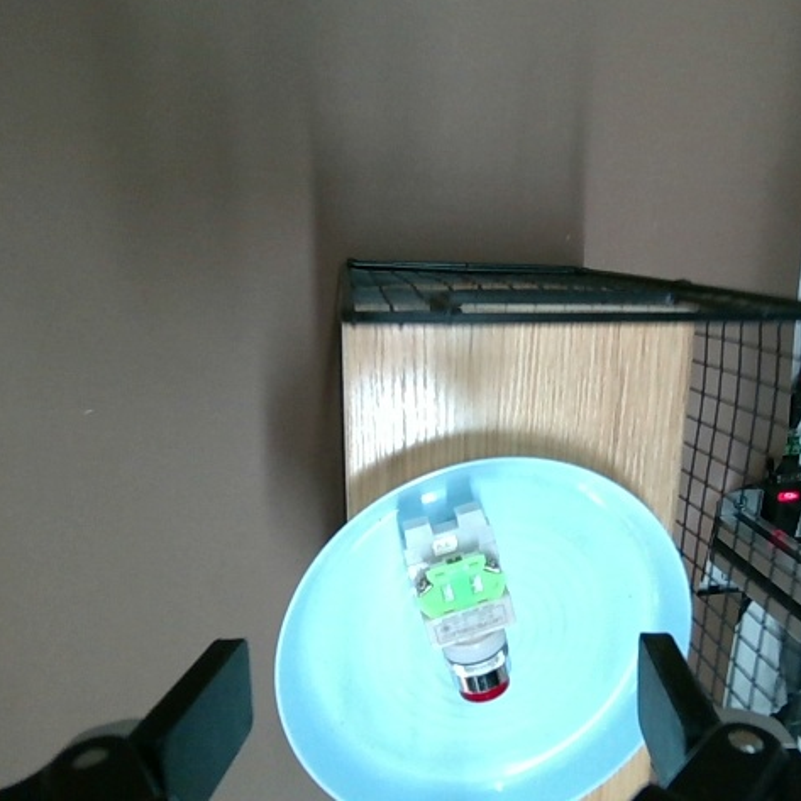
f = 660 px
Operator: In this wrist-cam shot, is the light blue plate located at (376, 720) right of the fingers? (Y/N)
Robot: N
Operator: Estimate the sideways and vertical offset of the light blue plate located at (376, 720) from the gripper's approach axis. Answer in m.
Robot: 0.041 left, 0.094 down
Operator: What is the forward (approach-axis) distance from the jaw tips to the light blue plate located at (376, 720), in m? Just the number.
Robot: 0.126
